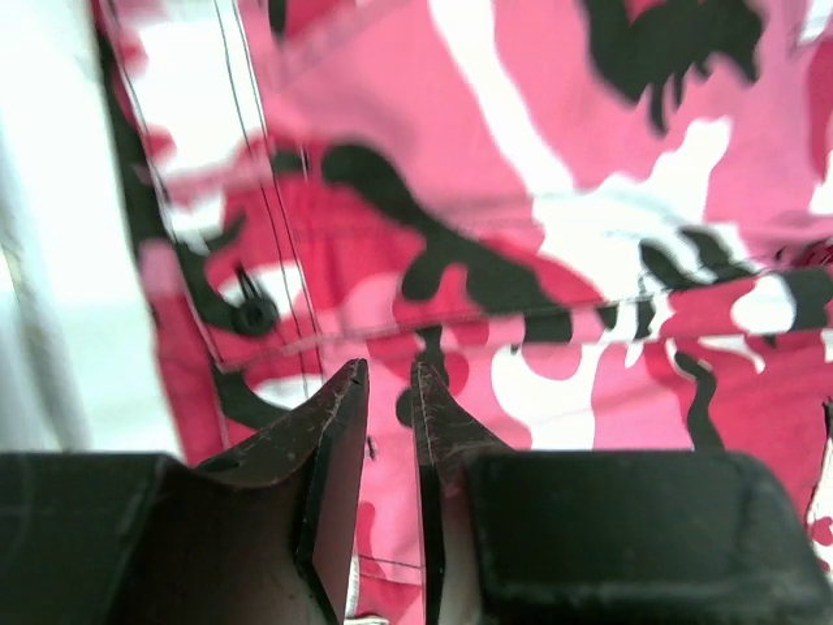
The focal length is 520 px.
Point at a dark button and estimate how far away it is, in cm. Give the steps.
Position in the image: (255, 315)
Edges: (239, 333), (271, 301)
Size in the image = √((271 - 239)² + (333 - 301)²) = 45 px
Actual size ≈ 1.8 cm
Distance from the camera = focal length · actual size / size in the image = 520 · 1.8 / 45 = 20.8 cm
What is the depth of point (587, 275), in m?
0.233
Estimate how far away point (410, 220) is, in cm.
22.6
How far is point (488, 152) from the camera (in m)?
0.235
